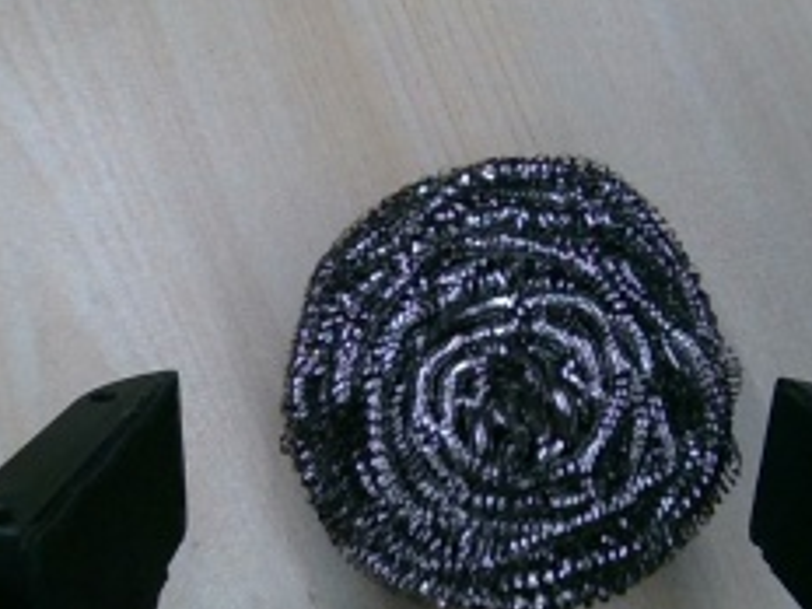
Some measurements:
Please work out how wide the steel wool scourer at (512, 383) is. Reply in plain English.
The true width of the steel wool scourer at (512, 383) is 5.4 centimeters.
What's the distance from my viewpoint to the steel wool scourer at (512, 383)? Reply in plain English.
From where the picture was taken, the steel wool scourer at (512, 383) is about 8.8 centimeters away.
